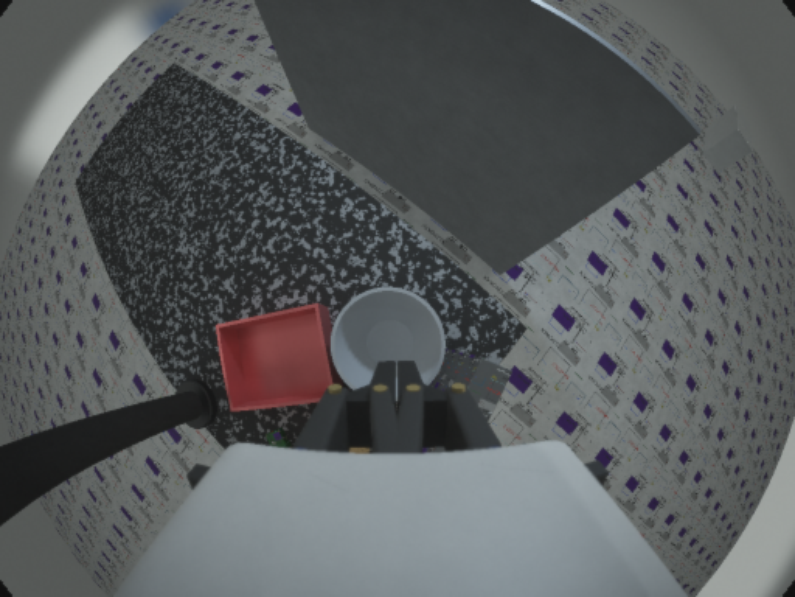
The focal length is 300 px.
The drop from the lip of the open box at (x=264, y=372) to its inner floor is 5 centimeters.
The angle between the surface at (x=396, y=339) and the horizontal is 0 degrees.
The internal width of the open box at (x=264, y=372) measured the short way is 12 centimeters.
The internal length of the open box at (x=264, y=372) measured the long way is 16 centimeters.
